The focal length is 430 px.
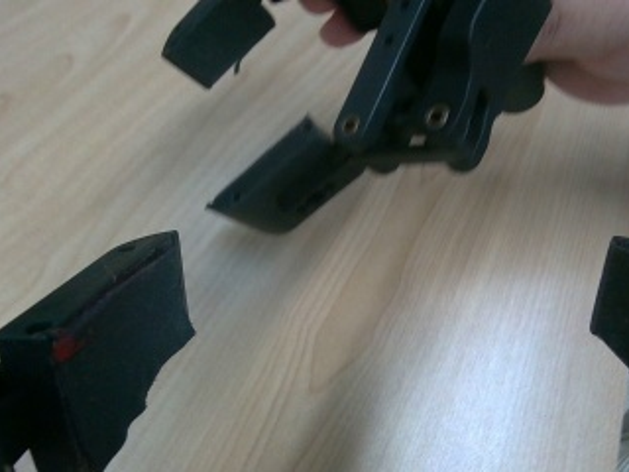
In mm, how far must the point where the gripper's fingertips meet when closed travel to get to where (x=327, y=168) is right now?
30

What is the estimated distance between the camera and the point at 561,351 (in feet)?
0.622

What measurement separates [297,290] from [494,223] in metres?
0.113

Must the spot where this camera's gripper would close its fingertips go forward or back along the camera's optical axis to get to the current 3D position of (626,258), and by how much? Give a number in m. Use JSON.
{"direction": "back", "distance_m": 0.034}

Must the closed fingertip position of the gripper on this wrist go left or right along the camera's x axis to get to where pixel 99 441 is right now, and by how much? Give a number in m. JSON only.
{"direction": "left", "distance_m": 0.051}

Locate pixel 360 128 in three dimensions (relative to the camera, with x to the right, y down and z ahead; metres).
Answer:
(0.011, -0.026, 0.103)

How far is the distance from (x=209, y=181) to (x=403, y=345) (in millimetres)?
128

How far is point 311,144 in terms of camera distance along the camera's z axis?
0.109 metres

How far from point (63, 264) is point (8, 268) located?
0.86 inches

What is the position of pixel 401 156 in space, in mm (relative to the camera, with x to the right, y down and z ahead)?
(22, -20, 105)

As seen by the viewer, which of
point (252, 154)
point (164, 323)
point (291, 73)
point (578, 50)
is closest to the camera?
point (164, 323)

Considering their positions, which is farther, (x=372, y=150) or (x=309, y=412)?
(x=309, y=412)

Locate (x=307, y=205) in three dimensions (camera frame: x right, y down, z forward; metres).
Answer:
(-0.002, -0.009, 0.125)

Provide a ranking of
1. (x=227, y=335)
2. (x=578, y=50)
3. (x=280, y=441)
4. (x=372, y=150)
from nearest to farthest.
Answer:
1. (x=372, y=150)
2. (x=578, y=50)
3. (x=280, y=441)
4. (x=227, y=335)

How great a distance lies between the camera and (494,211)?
22.9cm

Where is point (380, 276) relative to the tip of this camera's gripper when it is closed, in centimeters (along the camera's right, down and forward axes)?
(1.3, 1.2, 9.3)

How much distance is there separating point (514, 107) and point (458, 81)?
10.3 centimetres

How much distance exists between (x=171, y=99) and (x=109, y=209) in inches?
3.14

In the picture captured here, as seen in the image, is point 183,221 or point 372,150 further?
point 183,221

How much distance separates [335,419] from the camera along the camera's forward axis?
17.1cm

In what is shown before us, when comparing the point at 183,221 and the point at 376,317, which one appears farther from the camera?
the point at 183,221

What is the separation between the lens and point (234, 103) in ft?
0.845

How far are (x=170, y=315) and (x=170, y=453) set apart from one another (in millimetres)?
104

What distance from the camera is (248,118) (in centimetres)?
25.2

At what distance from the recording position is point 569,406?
6.95 inches

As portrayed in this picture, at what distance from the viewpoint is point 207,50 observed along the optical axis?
17.2cm

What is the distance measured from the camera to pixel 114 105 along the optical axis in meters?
0.251
